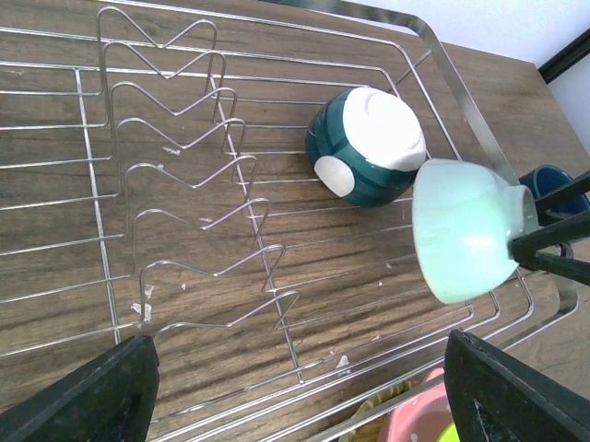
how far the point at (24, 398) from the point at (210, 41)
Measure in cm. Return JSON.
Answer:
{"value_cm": 35.8}
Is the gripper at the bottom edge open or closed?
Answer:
It is open, with its two black fingers wide apart.
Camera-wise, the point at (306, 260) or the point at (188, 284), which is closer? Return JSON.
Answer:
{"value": "point at (188, 284)"}
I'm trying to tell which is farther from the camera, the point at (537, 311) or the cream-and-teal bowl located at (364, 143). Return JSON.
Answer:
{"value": "point at (537, 311)"}
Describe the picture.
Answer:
A metal wire rack stands on a wooden surface with a dark teal and white piece of crockery on it, while black gripper fingers at the right hold a pale mint cup-like item.
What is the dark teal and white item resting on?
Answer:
A metal wire rack
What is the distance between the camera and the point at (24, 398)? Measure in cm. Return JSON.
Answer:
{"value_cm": 21.0}
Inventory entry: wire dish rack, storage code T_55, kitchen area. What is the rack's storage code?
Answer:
T_55
